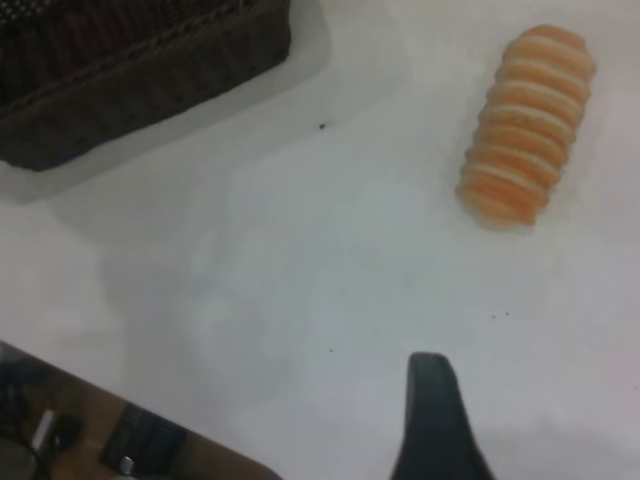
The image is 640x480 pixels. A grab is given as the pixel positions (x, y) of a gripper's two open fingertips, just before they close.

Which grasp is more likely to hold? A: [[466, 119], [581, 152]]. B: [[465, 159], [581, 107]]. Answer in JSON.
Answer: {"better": "A", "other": "too_narrow"}

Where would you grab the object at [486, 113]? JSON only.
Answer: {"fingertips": [[462, 117], [587, 150]]}

